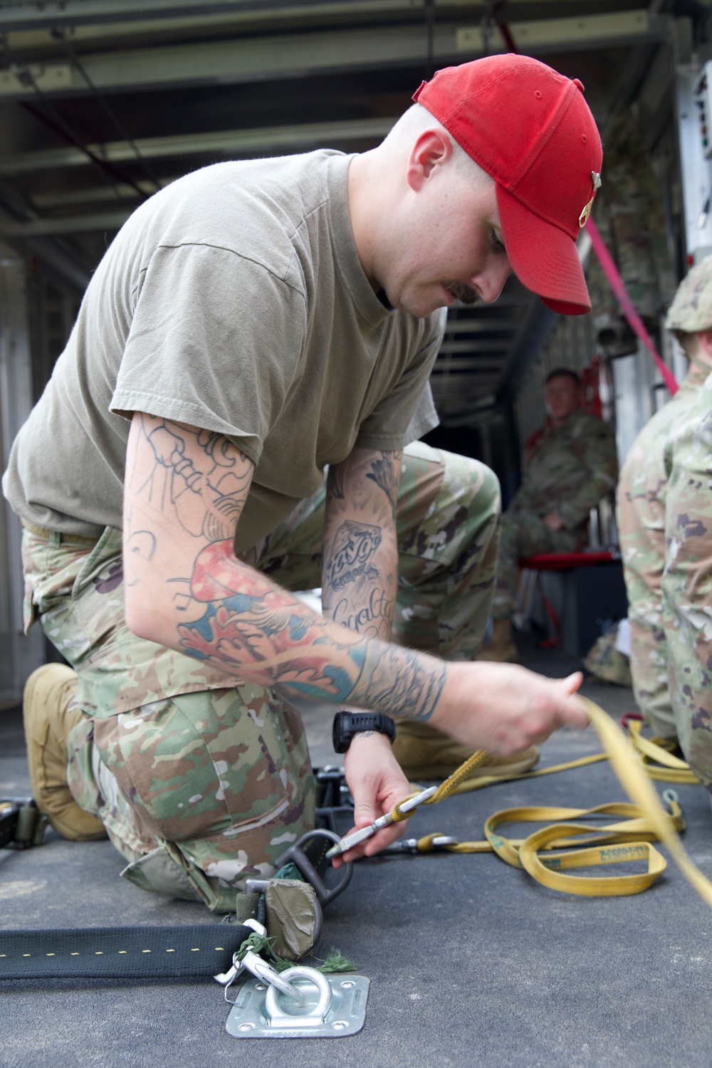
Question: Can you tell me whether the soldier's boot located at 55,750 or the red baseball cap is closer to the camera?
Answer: The red baseball cap

